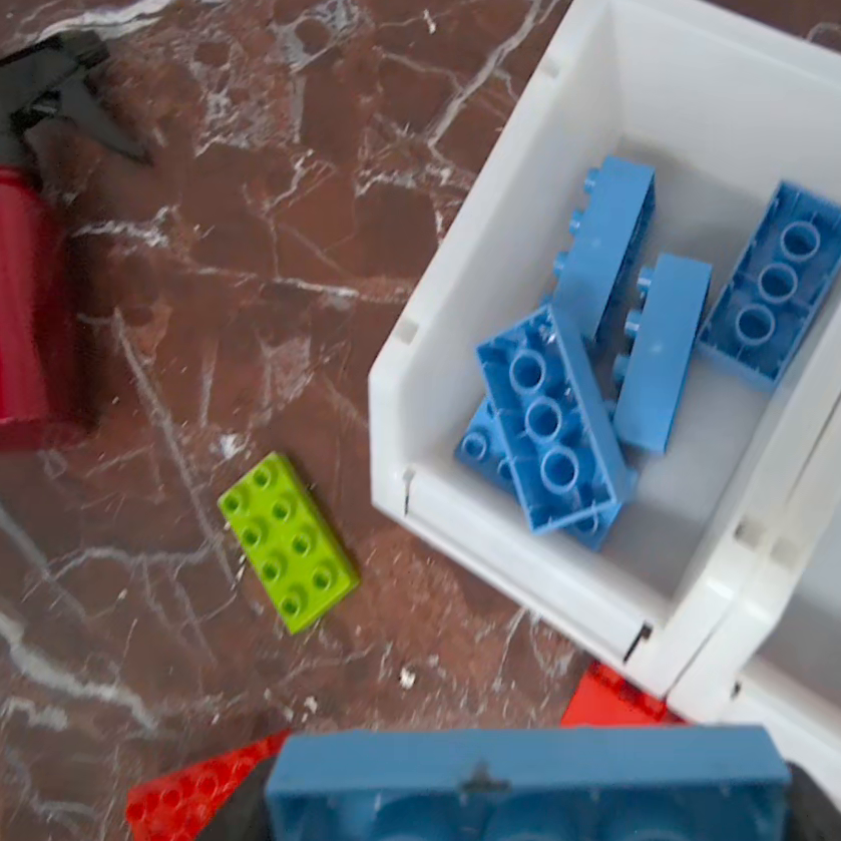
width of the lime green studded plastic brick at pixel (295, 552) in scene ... 3.5 cm
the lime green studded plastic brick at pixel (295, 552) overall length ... 6.2 cm
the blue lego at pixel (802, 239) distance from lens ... 24.3 cm
